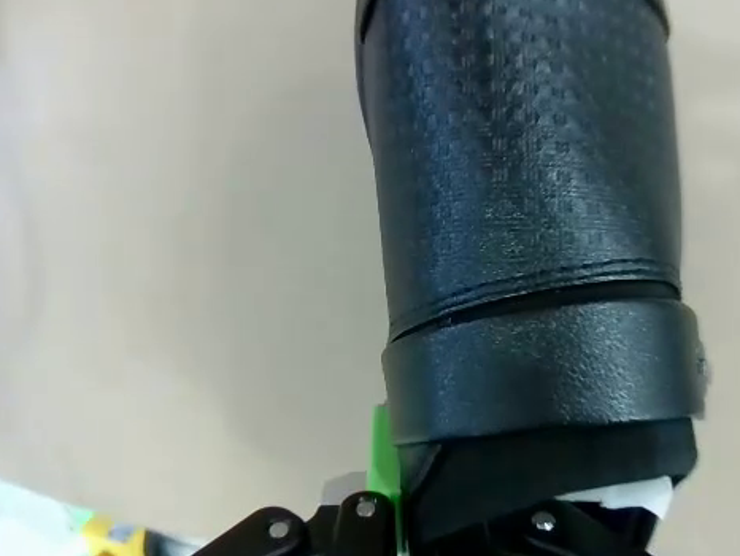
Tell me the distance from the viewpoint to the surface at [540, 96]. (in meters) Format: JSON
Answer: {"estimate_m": 0.10}
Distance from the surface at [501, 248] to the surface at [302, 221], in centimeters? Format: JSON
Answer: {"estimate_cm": 18}
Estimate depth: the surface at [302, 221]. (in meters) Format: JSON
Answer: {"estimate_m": 0.26}
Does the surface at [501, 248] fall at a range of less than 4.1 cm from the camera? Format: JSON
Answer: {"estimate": false}
